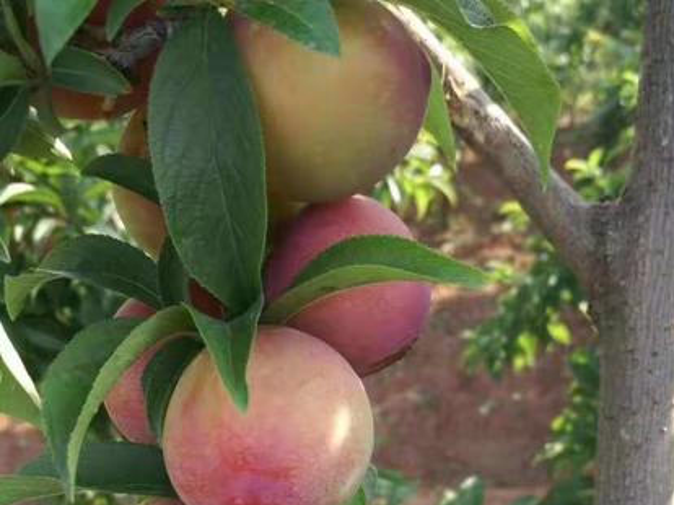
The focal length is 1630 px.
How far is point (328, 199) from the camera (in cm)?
46.9
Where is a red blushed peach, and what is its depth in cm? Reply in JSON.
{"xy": [271, 440], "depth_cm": 43.4}
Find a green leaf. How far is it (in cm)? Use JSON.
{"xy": [209, 160], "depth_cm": 43.0}
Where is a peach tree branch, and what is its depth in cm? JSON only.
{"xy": [512, 155], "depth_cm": 63.0}
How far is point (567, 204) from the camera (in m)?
0.631
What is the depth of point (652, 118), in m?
0.600
